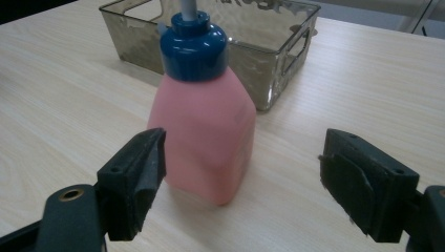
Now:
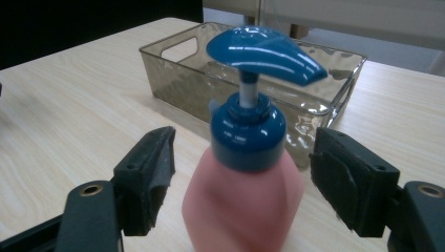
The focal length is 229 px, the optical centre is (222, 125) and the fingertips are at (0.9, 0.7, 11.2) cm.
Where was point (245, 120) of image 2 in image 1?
[188, 31]
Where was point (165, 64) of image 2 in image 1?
[127, 22]
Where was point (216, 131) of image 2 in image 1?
[165, 49]
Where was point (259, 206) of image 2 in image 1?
[210, 113]
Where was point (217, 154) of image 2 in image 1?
[168, 70]
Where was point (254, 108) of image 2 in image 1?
[194, 20]
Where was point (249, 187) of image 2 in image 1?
[198, 96]
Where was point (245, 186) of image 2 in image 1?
[195, 96]
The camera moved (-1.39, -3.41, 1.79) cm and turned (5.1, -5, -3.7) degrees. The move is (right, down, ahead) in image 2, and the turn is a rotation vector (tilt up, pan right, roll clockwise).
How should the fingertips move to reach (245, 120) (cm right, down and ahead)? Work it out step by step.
Same point in image 1: (188, 31)
Lens distortion: small
With the camera's turn undone = (188, 31) rotated by (-5.1, 5, 3.7) degrees = (214, 53)
Shift in y = 53 − 120 = -67 px
Pixels from centre = 53 − 125 = -72 px
Depth = (focal length × move down − pixels from centre × move ahead) / shift = (229 × (-3.41) − (-72) × 1.79) / (-67) = (-780.89 − (-128.88)) / (-67) = -652.01 / (-67) = 9.7 cm
Right of the camera = (x − centre x) × depth / focal length = (245 − 222) × 9.7 / 229 = 1.0 cm
Down from the camera = (y − centre y) × depth / focal length = (120 − 125) × 9.7 / 229 = -0.2 cm
Offset = (right, down, depth) − fingertips = (1.0, -0.2, 9.7) − (0.9, 0.7, 11.2) = (0.1, -0.9, -1.5) cm
Between the fingers? maybe
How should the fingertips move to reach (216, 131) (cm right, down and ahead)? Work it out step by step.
Same point in image 1: (165, 49)
Lens distortion: small
With the camera's turn undone = (165, 49) rotated by (-5.1, 5, 3.7) degrees = (191, 69)
Shift in y = 69 − 131 = -62 px
Pixels from centre = 69 − 125 = -56 px
Depth = (focal length × move down − pixels from centre × move ahead) / shift = (229 × (-3.41) − (-56) × 1.79) / (-62) = (-780.89 − (-100.24)) / (-62) = -680.65 / (-62) = 11.0 cm
Right of the camera = (x − centre x) × depth / focal length = (216 − 222) × 11.0 / 229 = -0.3 cm
Down from the camera = (y − centre y) × depth / focal length = (131 − 125) × 11.0 / 229 = 0.3 cm
Offset = (right, down, depth) − fingertips = (-0.3, 0.3, 11.0) − (0.9, 0.7, 11.2) = (-1.2, -0.4, -0.2) cm
Between the fingers? yes
